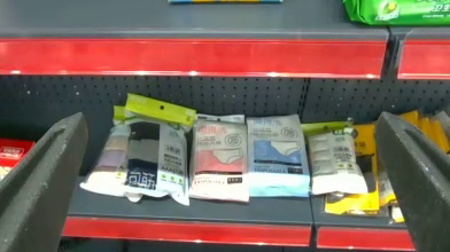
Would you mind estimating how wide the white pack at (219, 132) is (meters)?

About 0.111 meters, judging by the image.

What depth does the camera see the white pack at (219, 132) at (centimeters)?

The white pack at (219, 132) sits about 82.1 centimeters away.

